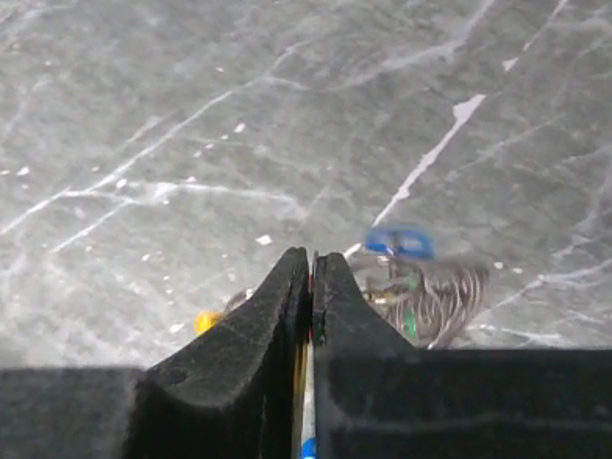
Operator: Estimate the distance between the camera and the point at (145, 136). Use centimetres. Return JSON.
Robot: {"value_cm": 38.7}
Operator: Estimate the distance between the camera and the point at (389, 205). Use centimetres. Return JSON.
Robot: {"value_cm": 35.8}
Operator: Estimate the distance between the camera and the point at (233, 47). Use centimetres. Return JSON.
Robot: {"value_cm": 37.9}
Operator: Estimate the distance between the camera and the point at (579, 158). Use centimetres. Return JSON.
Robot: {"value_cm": 34.0}
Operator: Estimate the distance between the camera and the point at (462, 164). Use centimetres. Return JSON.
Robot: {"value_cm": 35.2}
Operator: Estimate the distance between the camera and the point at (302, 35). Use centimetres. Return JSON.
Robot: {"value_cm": 37.2}
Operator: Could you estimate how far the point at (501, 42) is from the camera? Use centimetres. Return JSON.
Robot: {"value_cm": 35.0}
